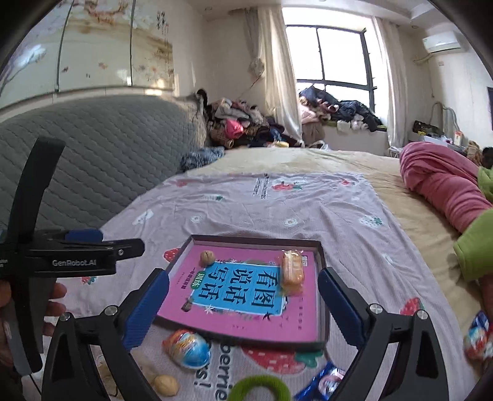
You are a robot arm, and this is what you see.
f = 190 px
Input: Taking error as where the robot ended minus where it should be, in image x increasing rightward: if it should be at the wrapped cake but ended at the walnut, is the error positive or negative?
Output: negative
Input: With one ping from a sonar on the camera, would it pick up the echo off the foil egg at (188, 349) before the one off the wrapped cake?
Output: yes
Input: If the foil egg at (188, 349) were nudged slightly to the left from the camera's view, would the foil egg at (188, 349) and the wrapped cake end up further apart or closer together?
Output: further apart
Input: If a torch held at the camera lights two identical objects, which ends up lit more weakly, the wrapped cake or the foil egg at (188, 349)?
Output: the wrapped cake
